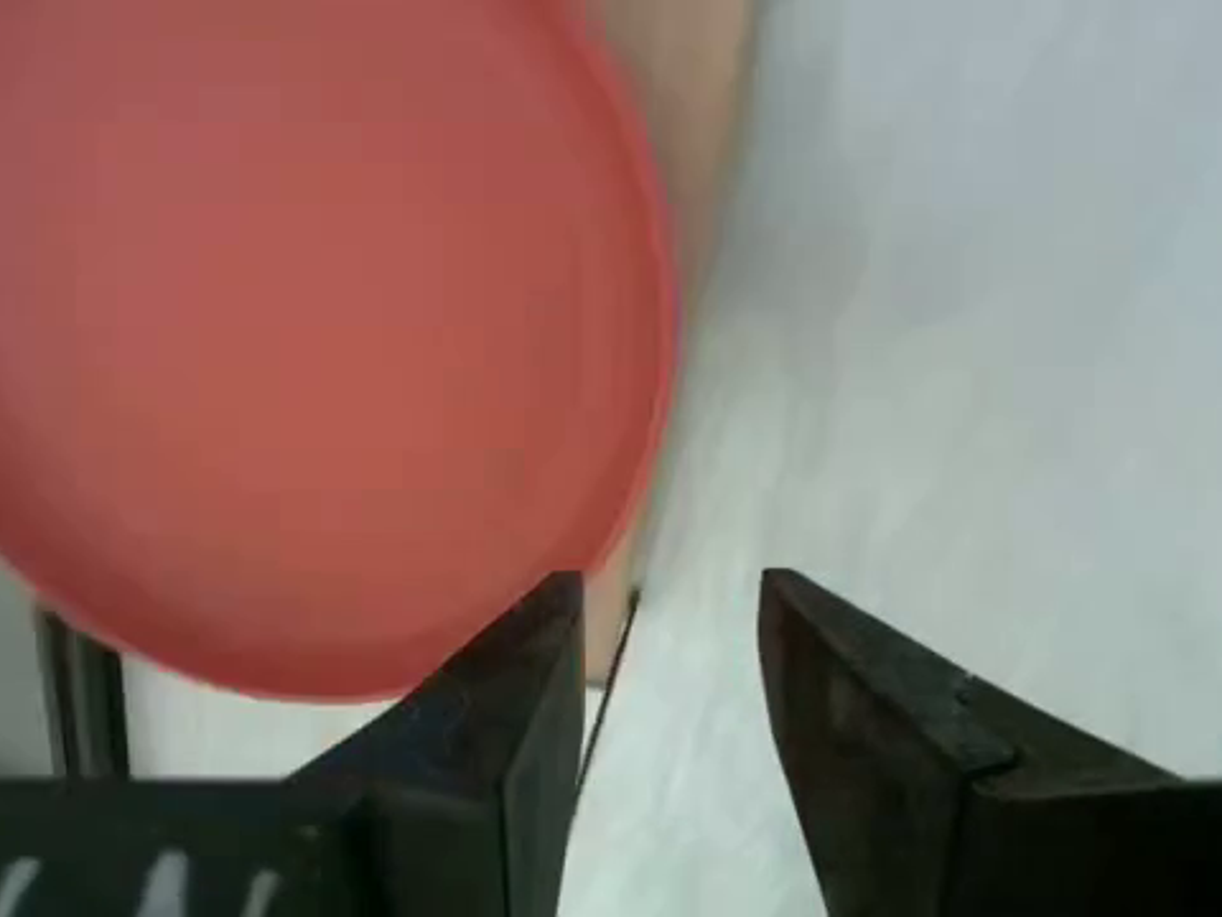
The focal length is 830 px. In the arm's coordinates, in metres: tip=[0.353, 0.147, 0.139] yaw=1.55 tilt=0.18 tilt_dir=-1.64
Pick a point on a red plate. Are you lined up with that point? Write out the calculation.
Red plate: at (250, 332)
Going straight down, the gripper lands at: (734, 375)
Error right in the image ≈ -0.123 m
Error up in the image ≈ 0.016 m
Image right, in the arm's axes = (cos(yaw), sin(yaw)) = (cos(1.55), sin(1.55)) = (0.021, 1.000)
Image up, in the arm's axes = (-sin(yaw), cos(yaw)) = (-1.000, 0.021)
Move = error right × image right + error up × image up = -0.123 × (0.021, 1.000) + 0.016 × (-1.000, 0.021) = (-0.019, -0.123) m
Target = tip + move = (0.353, 0.147) + (-0.019, -0.123) = (0.334, 0.024) m
Distance to move = √((-0.019)² + (-0.123)²) = 0.124 m
Lined up (within 0.02 m)? 0.124 ≥ 0.02, so no
